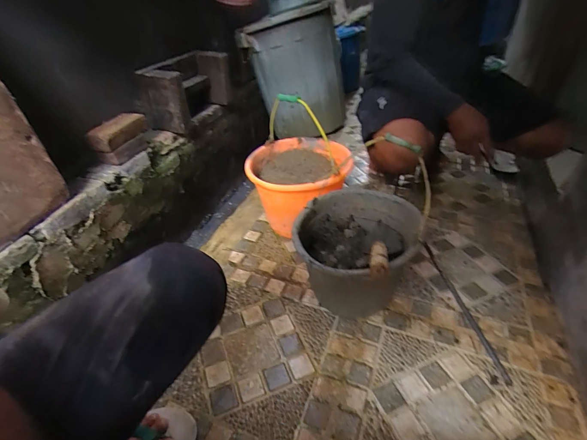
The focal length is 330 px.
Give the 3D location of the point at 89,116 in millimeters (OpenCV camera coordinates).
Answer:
(-570, -288, 911)

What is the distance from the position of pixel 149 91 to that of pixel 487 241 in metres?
1.125

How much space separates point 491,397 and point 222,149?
1.212 metres

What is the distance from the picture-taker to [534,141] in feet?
3.400

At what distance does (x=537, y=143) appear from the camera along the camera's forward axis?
1038 mm

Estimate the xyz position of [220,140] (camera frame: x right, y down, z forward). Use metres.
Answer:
(-0.306, -0.335, 1.372)

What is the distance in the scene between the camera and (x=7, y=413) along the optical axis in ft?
0.942

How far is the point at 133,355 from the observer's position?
12.96 inches

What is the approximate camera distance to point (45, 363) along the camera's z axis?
0.323 metres

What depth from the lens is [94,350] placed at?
0.325 meters

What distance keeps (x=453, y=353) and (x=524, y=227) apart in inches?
22.80

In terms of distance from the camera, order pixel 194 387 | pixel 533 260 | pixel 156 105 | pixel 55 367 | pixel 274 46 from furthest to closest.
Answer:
pixel 274 46 → pixel 156 105 → pixel 533 260 → pixel 194 387 → pixel 55 367

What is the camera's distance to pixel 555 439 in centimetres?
55.0

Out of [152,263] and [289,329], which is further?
[289,329]

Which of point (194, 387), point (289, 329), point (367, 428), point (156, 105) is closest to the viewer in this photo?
point (367, 428)

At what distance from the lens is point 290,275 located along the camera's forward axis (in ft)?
2.823

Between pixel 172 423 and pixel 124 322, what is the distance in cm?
34.8

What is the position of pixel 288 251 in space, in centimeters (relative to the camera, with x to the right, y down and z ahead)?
(-1.4, 9.0, 93.4)

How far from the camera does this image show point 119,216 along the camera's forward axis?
3.180 ft

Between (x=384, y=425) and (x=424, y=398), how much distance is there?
95 mm

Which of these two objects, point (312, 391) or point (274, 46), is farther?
point (274, 46)

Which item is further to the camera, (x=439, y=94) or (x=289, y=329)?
(x=439, y=94)

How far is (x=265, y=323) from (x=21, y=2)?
36.88 inches
